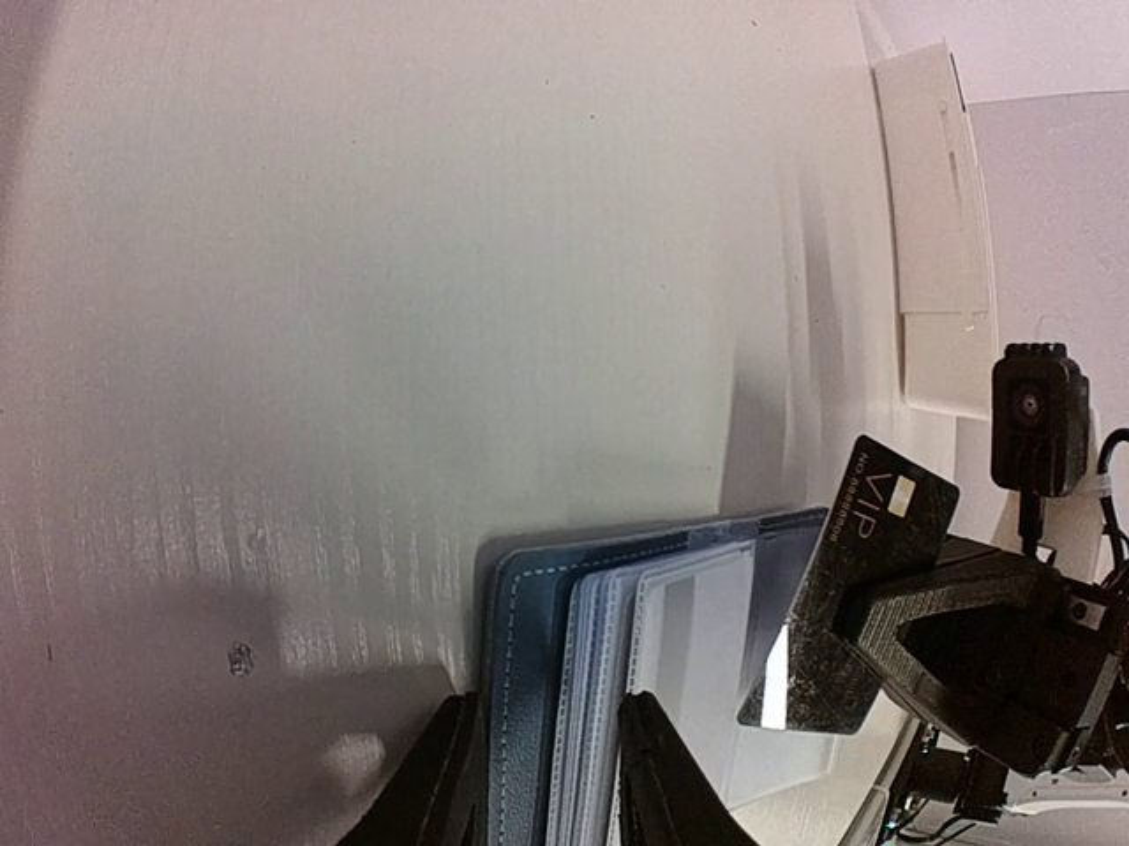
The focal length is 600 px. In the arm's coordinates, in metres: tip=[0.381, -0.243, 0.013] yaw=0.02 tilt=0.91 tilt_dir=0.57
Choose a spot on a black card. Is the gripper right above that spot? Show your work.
Black card: pixel (891, 512)
Going straight down, the gripper lands at: (510, 707)
Offset right in the image ≈ 0.108 m
Offset up in the image ≈ 0.025 m
Image right, in the arm's axes = (cos(yaw), sin(yaw)) = (cos(0.02), sin(0.02)) = (1.000, 0.020)
Image up, in the arm's axes = (-sin(yaw), cos(yaw)) = (-0.020, 1.000)
Move = offset right * image right + offset up * image up = 0.108 * (1.000, 0.020) + 0.025 * (-0.020, 1.000) = (0.107, 0.027) m
New position = tip + move = (0.381, -0.243) + (0.107, 0.027) = (0.488, -0.216) m
Length of the move = sqrt(0.107^2 + 0.027^2) = 0.110 m
Lined up (within 0.02 m)? 0.110 >= 0.02, so no
